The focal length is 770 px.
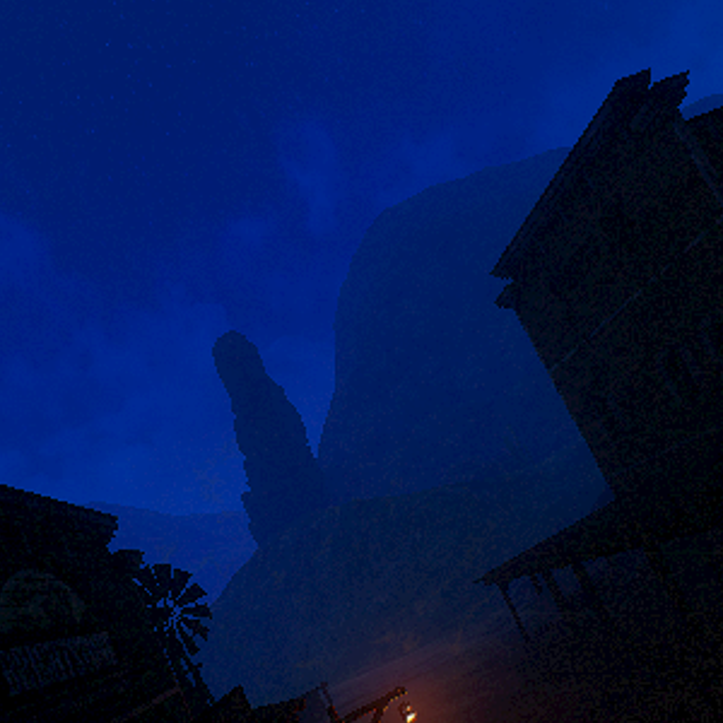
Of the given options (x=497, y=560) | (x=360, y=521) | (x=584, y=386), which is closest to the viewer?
(x=584, y=386)

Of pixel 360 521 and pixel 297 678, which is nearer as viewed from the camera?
pixel 297 678

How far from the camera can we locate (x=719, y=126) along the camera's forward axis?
17.9 m

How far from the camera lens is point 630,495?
24169 millimetres

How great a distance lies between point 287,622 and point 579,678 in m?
52.4

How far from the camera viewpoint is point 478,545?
57858 millimetres

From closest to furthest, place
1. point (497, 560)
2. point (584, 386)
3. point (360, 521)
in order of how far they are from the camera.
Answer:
point (584, 386)
point (497, 560)
point (360, 521)

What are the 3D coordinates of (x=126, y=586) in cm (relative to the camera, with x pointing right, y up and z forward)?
(-499, -486, 1572)

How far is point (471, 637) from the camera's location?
141 ft

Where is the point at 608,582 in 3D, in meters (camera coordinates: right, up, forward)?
(8.87, -8.07, 27.04)

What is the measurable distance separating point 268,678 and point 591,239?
56.1 meters

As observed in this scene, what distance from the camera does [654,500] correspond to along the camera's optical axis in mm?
19976

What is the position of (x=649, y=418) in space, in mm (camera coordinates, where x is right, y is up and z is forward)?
(8184, -1783, 22124)

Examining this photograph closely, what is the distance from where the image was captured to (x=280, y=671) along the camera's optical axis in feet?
213

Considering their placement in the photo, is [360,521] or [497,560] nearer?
[497,560]

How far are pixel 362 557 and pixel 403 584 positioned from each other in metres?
6.84

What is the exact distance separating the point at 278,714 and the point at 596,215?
15017 millimetres

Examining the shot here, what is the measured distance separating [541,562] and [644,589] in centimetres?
543

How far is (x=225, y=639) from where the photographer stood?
250 ft

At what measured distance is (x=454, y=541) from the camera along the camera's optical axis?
5869 cm

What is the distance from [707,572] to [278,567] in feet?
194

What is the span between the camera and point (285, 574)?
7576 cm
